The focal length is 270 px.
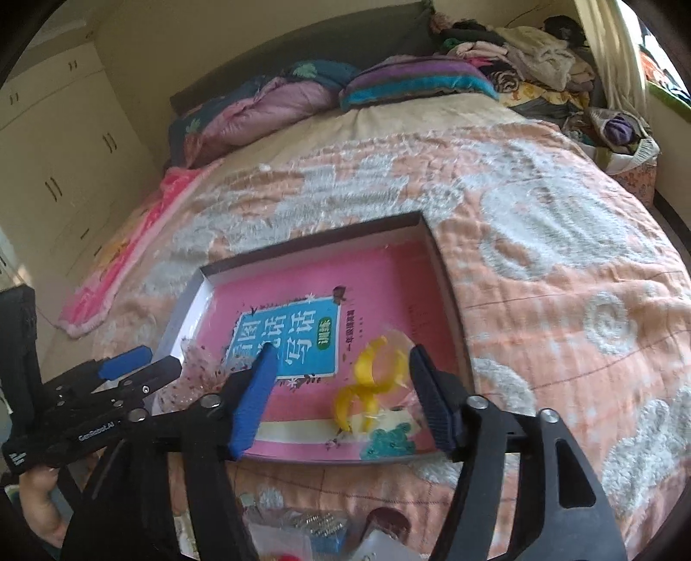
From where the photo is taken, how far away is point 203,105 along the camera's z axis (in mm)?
1041

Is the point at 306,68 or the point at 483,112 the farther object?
the point at 306,68

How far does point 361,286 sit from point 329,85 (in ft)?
3.63

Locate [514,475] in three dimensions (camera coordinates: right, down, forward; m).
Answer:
(0.111, 0.125, 0.110)

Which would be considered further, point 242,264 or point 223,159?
point 223,159

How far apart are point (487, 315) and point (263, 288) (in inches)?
9.69

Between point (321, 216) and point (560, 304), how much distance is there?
0.33 meters

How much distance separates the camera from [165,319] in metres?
0.33

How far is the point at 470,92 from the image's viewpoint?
732 millimetres

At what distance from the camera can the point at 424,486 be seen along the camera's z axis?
0.425 ft

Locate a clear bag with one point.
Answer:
(367, 389)

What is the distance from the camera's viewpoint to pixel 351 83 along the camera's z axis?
0.86 m

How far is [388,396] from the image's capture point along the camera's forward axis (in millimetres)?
180

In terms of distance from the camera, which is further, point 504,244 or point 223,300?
point 223,300

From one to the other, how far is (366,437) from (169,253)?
55.9 centimetres

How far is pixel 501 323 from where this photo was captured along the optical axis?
18.7 cm

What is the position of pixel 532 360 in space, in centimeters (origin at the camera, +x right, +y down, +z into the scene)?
(14.2, 5.8, 15.6)

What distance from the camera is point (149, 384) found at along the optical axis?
0.422ft
